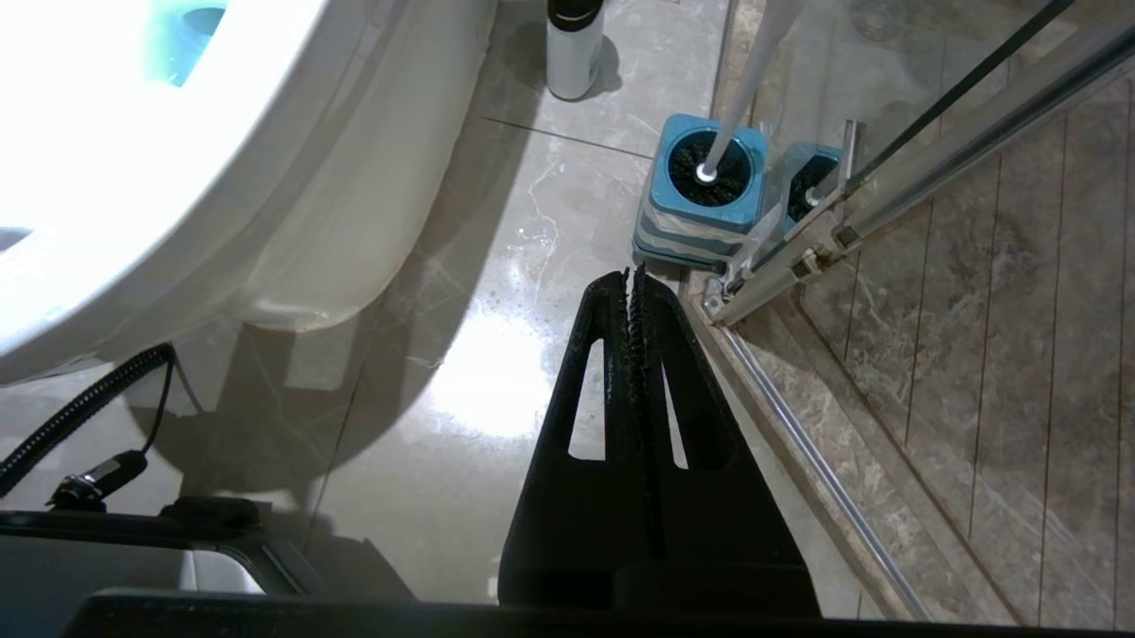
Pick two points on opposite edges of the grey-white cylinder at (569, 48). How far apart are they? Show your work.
Actual span ≈ 6.3 cm
Endpoints: (546, 48), (600, 50)
Span in pixels = √((600 - 546)² + (50 - 48)²) = 54 px
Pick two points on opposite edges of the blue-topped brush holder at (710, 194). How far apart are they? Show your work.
Actual span ≈ 10.5 cm
Endpoints: (647, 182), (760, 204)
Span in pixels = √((760 - 647)² + (204 - 182)²) = 115 px
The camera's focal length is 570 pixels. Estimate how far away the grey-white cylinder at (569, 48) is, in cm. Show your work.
Distance from the camera = focal length × actual span / span in pixels = 570 × 6.3 / 54 = 66.5 cm
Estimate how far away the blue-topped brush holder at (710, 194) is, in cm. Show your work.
Distance from the camera = focal length × actual span / span in pixels = 570 × 10.5 / 115 = 52.0 cm
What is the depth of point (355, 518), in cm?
61.8
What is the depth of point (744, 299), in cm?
53.9
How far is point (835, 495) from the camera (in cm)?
59.5
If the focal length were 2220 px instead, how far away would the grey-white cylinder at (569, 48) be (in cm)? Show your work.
Distance from the camera = focal length × actual span / span in pixels = 2220 × 6.3 / 54 = 259.0 cm
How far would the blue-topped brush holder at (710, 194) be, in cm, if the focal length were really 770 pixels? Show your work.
Distance from the camera = focal length × actual span / span in pixels = 770 × 10.5 / 115 = 70.3 cm
